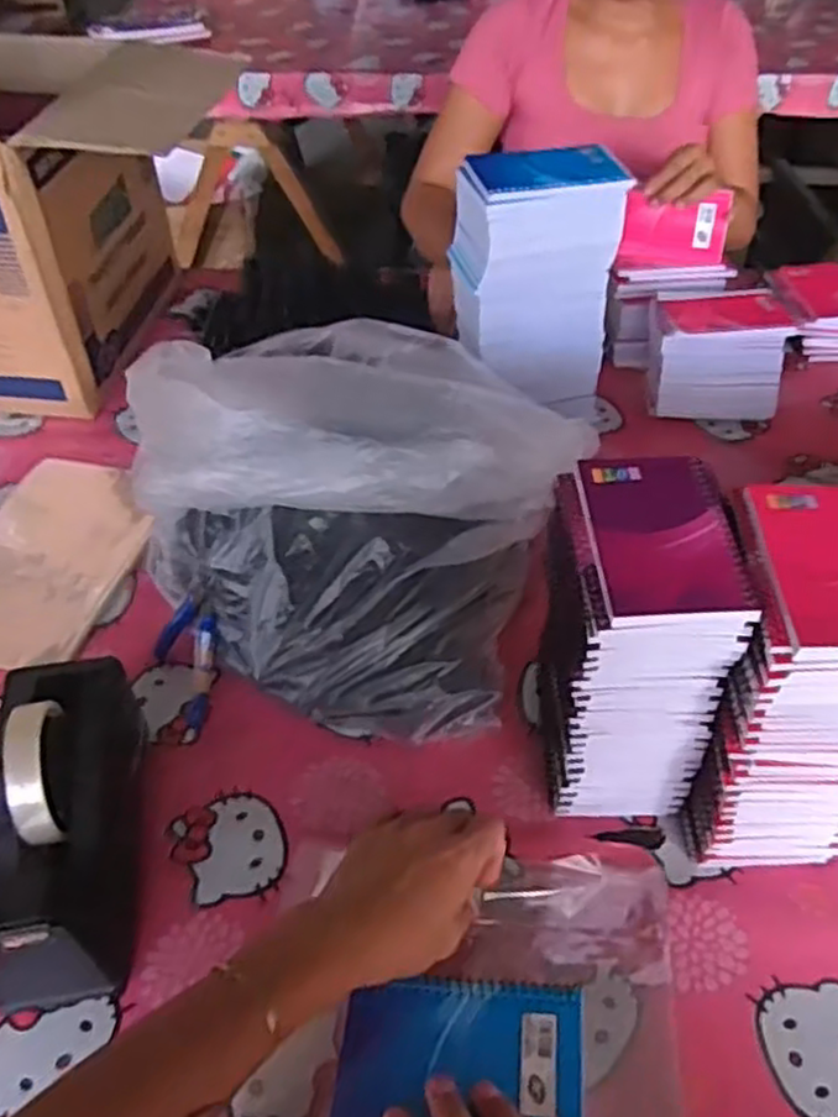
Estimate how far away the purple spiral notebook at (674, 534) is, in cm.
51.7
